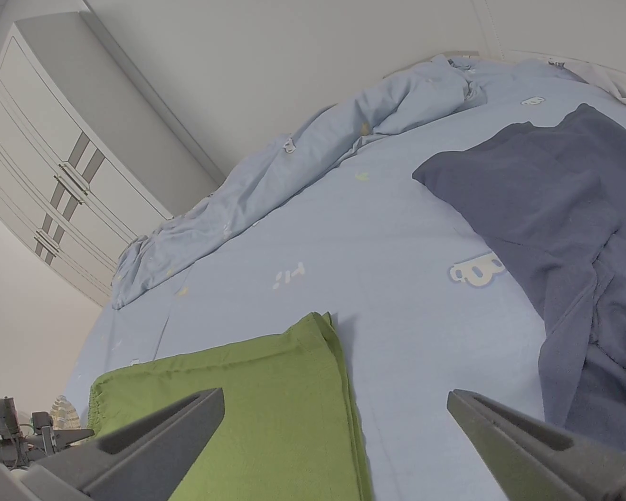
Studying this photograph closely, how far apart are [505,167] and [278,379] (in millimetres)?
316

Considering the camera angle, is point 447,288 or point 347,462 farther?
point 447,288

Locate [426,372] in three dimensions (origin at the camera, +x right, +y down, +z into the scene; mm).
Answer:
(81, 87, 153)

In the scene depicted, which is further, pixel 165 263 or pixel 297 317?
pixel 165 263

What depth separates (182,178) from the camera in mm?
1339

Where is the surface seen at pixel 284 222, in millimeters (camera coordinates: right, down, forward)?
(-53, -51, 453)

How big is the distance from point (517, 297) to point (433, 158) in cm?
20.0

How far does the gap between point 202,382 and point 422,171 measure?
1.224ft

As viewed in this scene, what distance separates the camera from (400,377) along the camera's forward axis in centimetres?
16.0

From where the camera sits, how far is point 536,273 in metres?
0.14

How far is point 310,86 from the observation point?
1.21 metres

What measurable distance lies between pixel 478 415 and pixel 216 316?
14.30 inches

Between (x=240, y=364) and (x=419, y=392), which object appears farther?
(x=240, y=364)

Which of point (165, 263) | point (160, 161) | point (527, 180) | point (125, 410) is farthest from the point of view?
point (160, 161)

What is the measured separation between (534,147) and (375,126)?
0.35 m

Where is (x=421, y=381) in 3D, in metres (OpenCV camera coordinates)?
(0.077, 0.092, 0.150)

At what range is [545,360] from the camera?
3.95 inches

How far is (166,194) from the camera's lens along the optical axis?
47.29 inches

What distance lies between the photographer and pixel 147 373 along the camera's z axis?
1.016ft

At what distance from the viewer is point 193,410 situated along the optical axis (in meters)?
0.07

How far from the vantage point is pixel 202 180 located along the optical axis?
1500mm

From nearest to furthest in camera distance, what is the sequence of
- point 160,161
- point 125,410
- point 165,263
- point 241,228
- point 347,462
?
point 347,462 → point 125,410 → point 241,228 → point 165,263 → point 160,161

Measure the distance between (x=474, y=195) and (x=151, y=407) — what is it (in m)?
0.47
